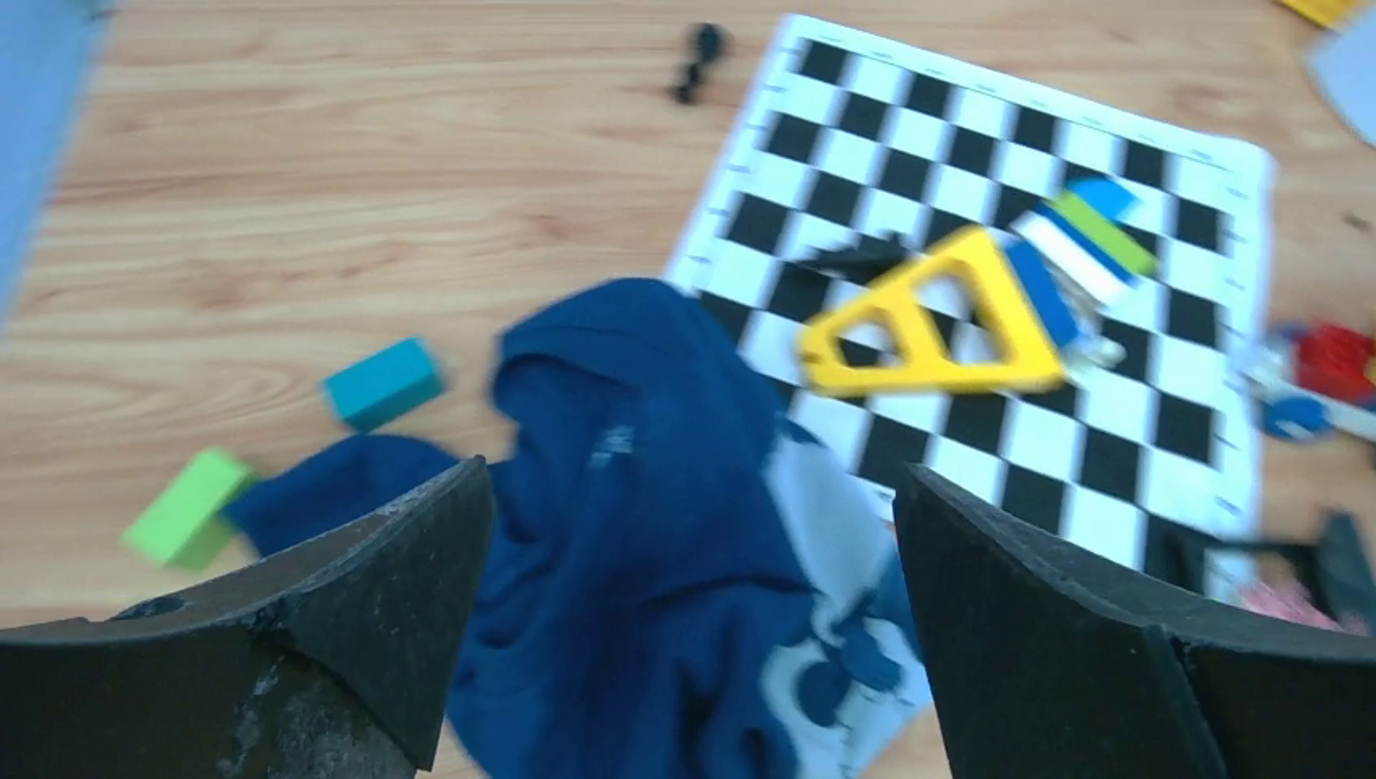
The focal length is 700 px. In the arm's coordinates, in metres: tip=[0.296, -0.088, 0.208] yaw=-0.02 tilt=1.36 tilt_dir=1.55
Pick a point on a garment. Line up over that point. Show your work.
Garment: pixel (690, 648)
Going straight down, the gripper lands at: (684, 592)
Gap right in the picture ≈ 0.002 m
Gap up in the picture ≈ -0.021 m
Picture right, in the arm's axes = (cos(yaw), sin(yaw)) = (cos(-0.02), sin(-0.02)) = (1.000, -0.020)
Picture up, in the arm's axes = (-sin(yaw), cos(yaw)) = (0.020, 1.000)
Move = gap right × picture right + gap up × picture up = 0.002 × (1.000, -0.020) + (-0.021) × (0.020, 1.000) = (0.002, -0.021) m
Goal = tip + move = (0.296, -0.088) + (0.002, -0.021) = (0.298, -0.109) m
Distance to move = √(0.002² + (-0.021)²) = 0.021 m
Lined up already (within 0.02 m)? 0.021 ≥ 0.02, so no
